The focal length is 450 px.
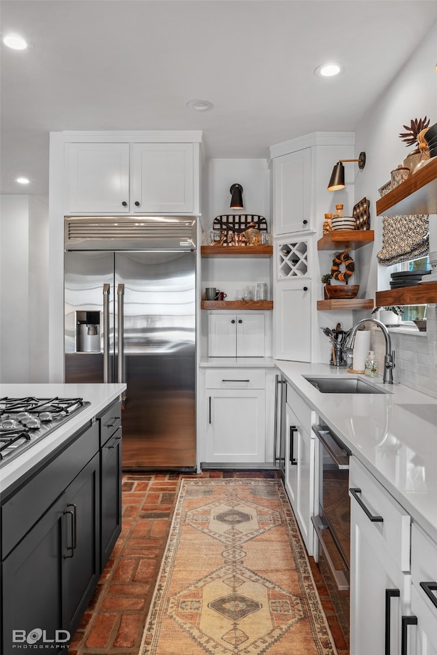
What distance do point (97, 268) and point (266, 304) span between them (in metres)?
1.47

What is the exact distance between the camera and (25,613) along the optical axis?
3.92 ft

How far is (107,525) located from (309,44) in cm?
270

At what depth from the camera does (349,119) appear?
3.35 m

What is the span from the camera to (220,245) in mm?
3869

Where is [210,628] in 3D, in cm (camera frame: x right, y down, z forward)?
(-3, 121, 180)

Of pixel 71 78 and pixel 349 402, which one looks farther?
pixel 71 78

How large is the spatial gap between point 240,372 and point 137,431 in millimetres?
948

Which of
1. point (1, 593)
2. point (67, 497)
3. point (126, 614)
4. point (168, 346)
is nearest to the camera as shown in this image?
point (1, 593)

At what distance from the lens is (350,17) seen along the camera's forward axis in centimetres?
218

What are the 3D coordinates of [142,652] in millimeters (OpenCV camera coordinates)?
(-284, 1212, 1663)

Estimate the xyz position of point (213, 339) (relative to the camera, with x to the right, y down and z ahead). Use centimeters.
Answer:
(-5, 11, 419)

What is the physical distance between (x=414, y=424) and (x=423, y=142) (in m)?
1.06

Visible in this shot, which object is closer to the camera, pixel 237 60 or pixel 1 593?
pixel 1 593

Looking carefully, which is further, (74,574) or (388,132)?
(388,132)

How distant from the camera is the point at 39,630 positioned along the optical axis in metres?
1.28

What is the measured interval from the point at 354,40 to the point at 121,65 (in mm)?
1312

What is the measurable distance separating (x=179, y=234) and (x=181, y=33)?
4.84 feet

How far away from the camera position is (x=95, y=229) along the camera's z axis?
357 cm

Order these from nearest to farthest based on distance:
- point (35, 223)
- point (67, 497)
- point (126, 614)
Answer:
point (67, 497) < point (126, 614) < point (35, 223)

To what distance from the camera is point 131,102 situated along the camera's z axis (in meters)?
3.08

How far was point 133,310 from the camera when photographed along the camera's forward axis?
3.53m

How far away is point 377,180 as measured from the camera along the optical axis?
309cm
